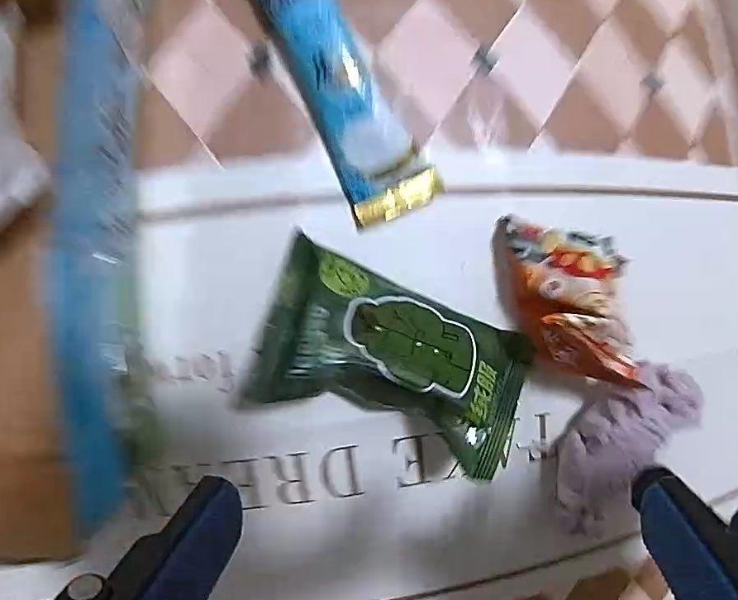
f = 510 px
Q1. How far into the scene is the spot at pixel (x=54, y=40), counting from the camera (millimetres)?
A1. 185 mm

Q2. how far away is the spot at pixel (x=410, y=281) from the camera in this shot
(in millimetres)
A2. 222 mm

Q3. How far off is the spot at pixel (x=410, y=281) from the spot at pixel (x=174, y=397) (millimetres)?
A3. 116 mm

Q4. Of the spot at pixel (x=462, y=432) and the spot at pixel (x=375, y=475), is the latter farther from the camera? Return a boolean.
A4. True

